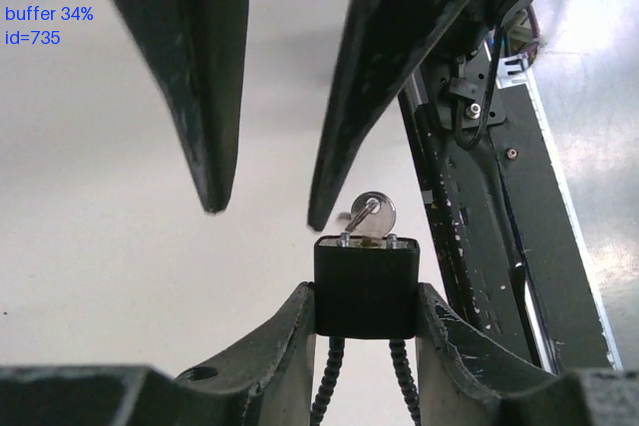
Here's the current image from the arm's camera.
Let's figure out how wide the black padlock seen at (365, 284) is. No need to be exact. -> The black padlock seen at (365, 284): about 3 cm.
